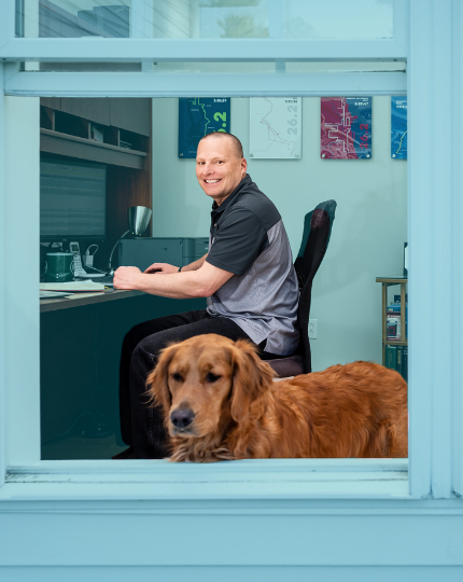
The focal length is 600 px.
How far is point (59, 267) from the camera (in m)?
2.76
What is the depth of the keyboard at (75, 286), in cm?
253.1
